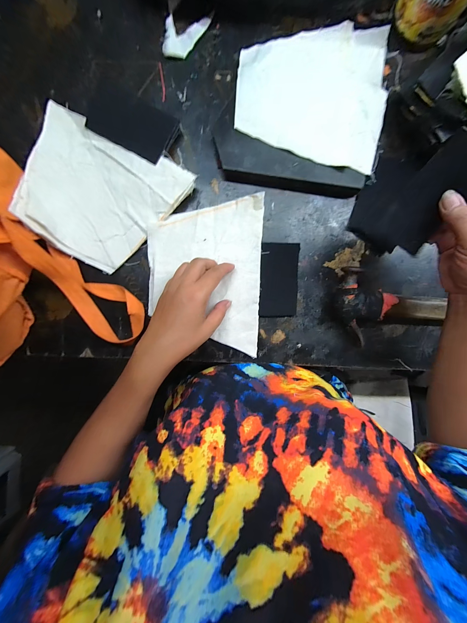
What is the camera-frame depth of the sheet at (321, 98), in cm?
31.0
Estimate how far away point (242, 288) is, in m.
0.321
